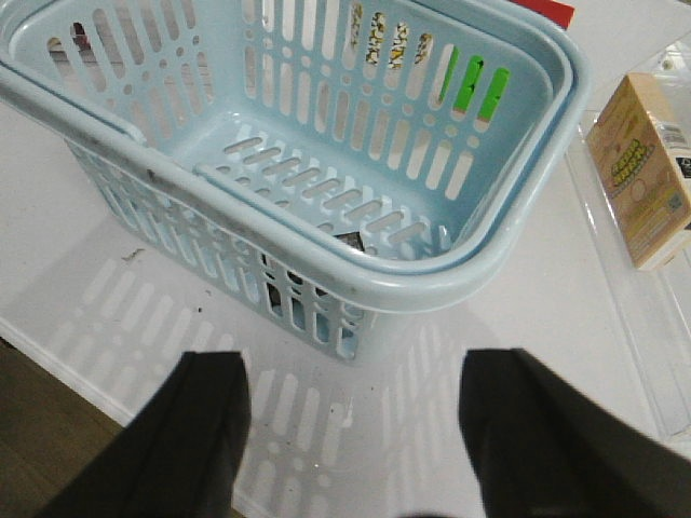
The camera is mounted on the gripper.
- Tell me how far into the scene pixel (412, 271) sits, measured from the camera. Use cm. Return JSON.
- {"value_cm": 22.4}
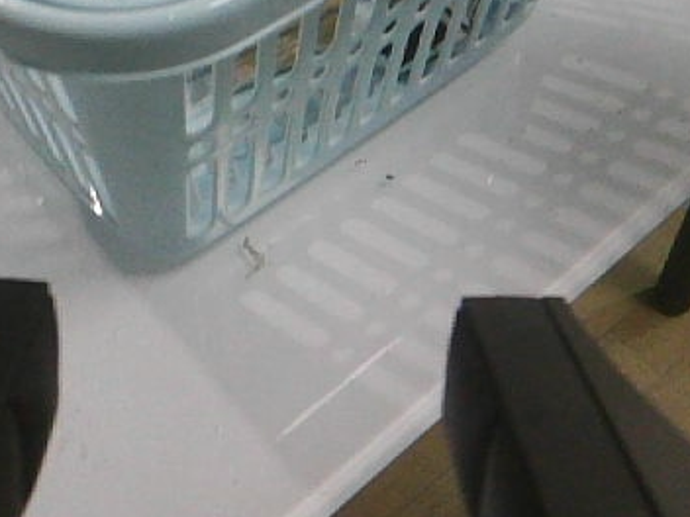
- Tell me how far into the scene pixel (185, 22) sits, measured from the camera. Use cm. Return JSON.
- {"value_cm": 24.7}
